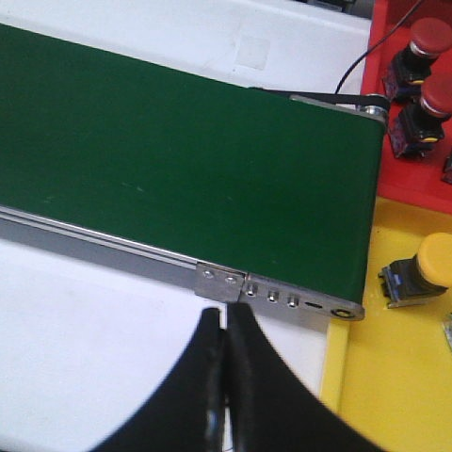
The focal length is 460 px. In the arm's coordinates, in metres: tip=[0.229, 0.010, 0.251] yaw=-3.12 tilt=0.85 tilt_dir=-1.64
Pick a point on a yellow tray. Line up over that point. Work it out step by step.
Yellow tray: pixel (399, 388)
Going straight down, the gripper lands at: (203, 421)
Error right in the picture ~ 0.144 m
Error up in the picture ~ 0.021 m
Picture right, in the arm's axes = (cos(yaw), sin(yaw)) = (cos(-3.12), sin(-3.12)) = (-1.000, -0.022)
Picture up, in the arm's axes = (-sin(yaw), cos(yaw)) = (0.022, -1.000)
Move = error right * picture right + error up * picture up = 0.144 * (-1.000, -0.022) + 0.021 * (0.022, -1.000) = (-0.144, -0.024) m
Target = tip + move = (0.229, 0.010) + (-0.144, -0.024) = (0.085, -0.014) m
Length of the move = sqrt((-0.144)**2 + (-0.024)**2) = 0.146 m
Lined up before moving (within 0.02 m)? 0.146 >= 0.02, so no
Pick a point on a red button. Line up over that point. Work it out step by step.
Red button: pixel (433, 37)
Going straight down, the gripper lands at: (203, 421)
Error right in the picture ~ 0.191 m
Error up in the picture ~ 0.289 m
Picture right, in the arm's axes = (cos(yaw), sin(yaw)) = (cos(-3.12), sin(-3.12)) = (-1.000, -0.022)
Picture up, in the arm's axes = (-sin(yaw), cos(yaw)) = (0.022, -1.000)
Move = error right * picture right + error up * picture up = 0.191 * (-1.000, -0.022) + 0.289 * (0.022, -1.000) = (-0.185, -0.293) m
Target = tip + move = (0.229, 0.010) + (-0.185, -0.293) = (0.044, -0.283) m
Length of the move = sqrt((-0.185)**2 + (-0.293)**2) = 0.347 m
Lined up before moving (within 0.02 m)? 0.347 >= 0.02, so no
